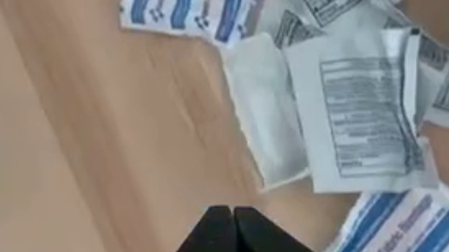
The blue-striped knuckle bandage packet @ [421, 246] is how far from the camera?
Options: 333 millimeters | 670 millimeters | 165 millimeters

165 millimeters

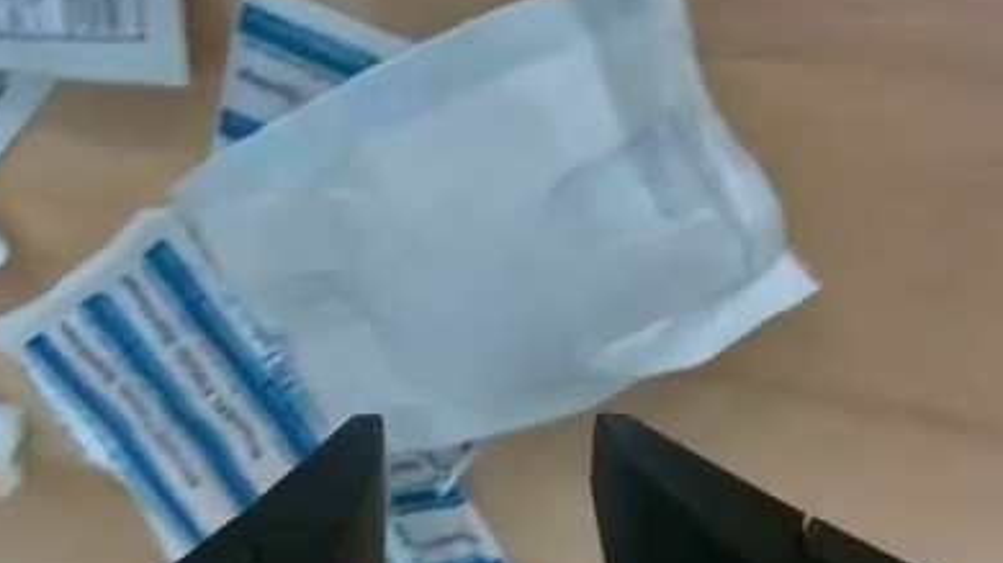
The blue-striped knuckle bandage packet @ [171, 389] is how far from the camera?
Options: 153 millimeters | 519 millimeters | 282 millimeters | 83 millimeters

153 millimeters

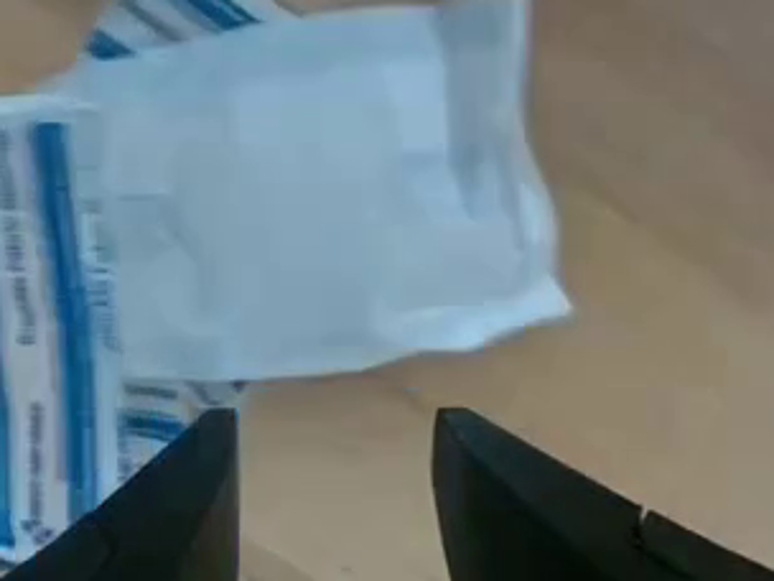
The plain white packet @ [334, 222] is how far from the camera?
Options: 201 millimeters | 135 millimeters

135 millimeters

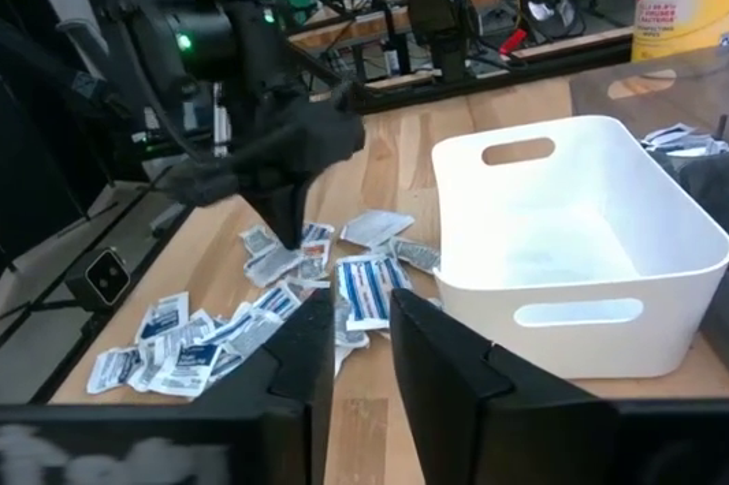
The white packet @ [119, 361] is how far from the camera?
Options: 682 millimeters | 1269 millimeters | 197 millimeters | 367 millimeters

367 millimeters

